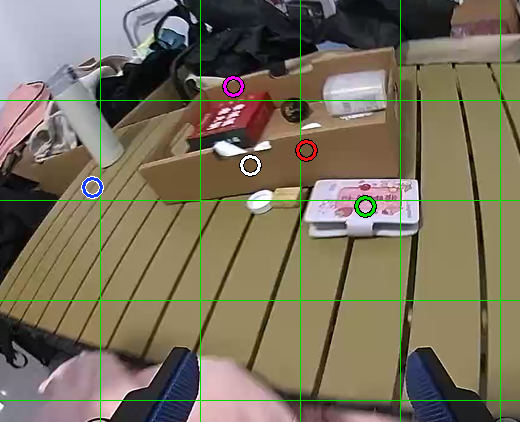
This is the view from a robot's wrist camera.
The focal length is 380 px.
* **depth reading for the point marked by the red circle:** 37.3 centimetres
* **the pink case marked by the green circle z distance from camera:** 33.2 centimetres
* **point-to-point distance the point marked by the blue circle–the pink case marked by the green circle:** 55.0 centimetres
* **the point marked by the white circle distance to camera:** 40.8 centimetres
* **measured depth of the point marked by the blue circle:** 68.4 centimetres
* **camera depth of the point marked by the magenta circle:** 57.4 centimetres
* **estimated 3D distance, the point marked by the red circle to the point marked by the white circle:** 6.7 centimetres
